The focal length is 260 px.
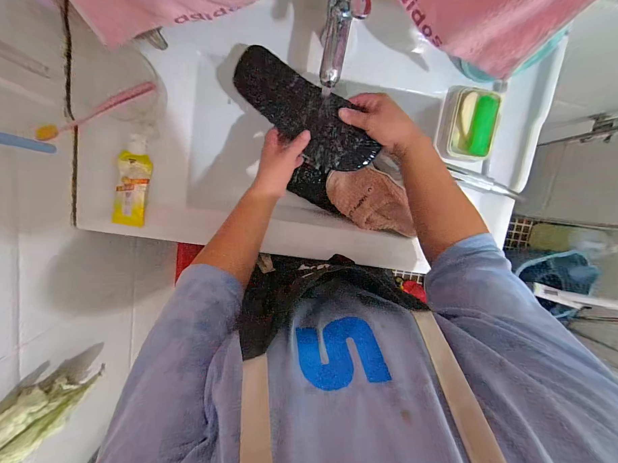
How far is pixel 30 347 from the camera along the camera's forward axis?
0.415 m

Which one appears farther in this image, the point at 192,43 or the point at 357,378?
the point at 192,43

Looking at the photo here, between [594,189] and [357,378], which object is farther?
[594,189]

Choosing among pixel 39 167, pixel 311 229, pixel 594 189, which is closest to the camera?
pixel 39 167

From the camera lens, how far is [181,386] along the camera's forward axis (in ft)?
0.757

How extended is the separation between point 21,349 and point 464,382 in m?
0.597

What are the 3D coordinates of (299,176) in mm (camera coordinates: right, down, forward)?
(-23, -127, 596)

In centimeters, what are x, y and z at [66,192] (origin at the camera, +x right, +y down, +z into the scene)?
(-40.7, -6.6, 43.7)

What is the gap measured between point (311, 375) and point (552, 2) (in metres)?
0.430

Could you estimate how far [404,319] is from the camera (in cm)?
23.9

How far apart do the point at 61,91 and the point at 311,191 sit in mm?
453

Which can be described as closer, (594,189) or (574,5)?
(574,5)

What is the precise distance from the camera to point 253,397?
19.2 cm

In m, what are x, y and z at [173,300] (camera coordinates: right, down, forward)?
(-0.150, 0.076, 0.288)

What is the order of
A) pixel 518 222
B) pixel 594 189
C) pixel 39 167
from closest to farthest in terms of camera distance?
pixel 39 167 < pixel 594 189 < pixel 518 222

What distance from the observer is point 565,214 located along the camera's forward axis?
1.164 metres

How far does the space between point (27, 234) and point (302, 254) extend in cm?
45.5

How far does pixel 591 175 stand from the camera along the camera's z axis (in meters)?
1.000

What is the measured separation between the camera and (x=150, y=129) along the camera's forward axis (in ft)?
1.470

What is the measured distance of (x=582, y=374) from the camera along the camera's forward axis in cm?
19.2

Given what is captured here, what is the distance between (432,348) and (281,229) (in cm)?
44.1

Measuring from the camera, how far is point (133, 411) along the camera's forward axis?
21.6cm

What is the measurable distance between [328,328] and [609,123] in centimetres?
103.2
